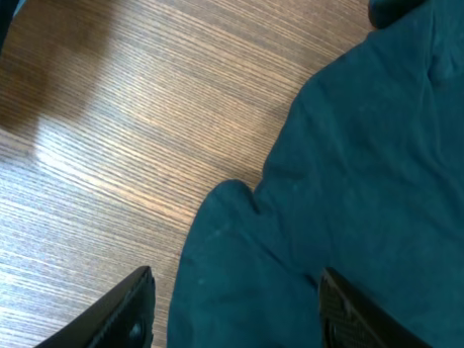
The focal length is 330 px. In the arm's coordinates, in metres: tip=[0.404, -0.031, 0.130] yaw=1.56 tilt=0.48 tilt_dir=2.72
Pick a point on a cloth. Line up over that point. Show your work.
Cloth: pixel (405, 196)
Going straight down, the gripper lands at: (196, 211)
Error right in the picture: about 0.168 m
Error up in the picture: about 0.008 m
Picture right, in the arm's axes = (cos(yaw), sin(yaw)) = (cos(1.56), sin(1.56)) = (0.011, 1.000)
Picture up, in the arm's axes = (-sin(yaw), cos(yaw)) = (-1.000, 0.011)
Move = error right * picture right + error up * picture up = 0.168 * (0.011, 1.000) + 0.008 * (-1.000, 0.011) = (-0.006, 0.168) m
Target = tip + move = (0.404, -0.031) + (-0.006, 0.168) = (0.398, 0.137) m
Length of the move = sqrt((-0.006)^2 + 0.168^2) = 0.168 m
Lined up before moving (within 0.02 m)? 0.168 >= 0.02, so no
